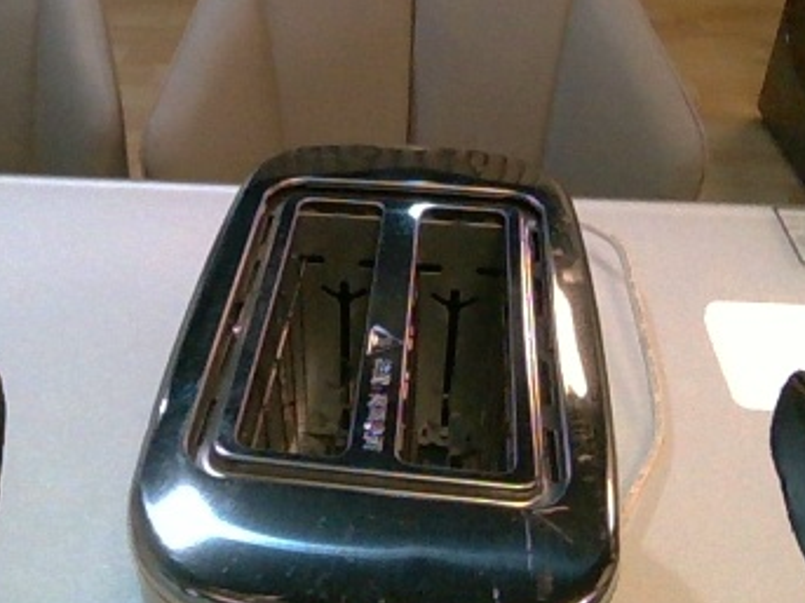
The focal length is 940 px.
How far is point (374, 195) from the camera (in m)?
0.417
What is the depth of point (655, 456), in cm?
52.3
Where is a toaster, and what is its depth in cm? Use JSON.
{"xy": [374, 505], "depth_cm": 27.8}
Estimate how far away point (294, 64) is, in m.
0.897
